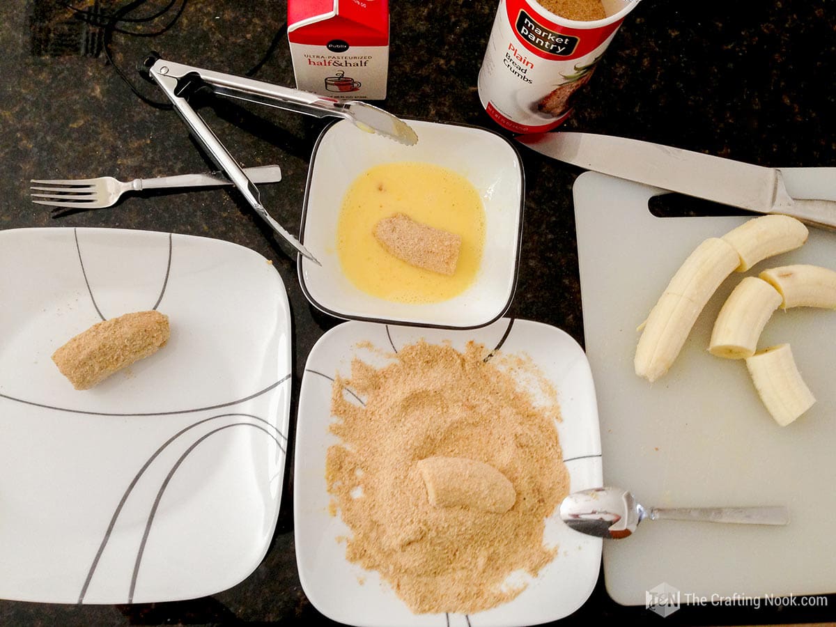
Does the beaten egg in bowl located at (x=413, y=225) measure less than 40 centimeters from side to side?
Yes
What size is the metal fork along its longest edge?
18.8 centimeters
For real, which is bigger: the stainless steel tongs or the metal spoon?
The stainless steel tongs
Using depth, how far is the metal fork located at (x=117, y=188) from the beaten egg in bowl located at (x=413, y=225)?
22.6 centimeters
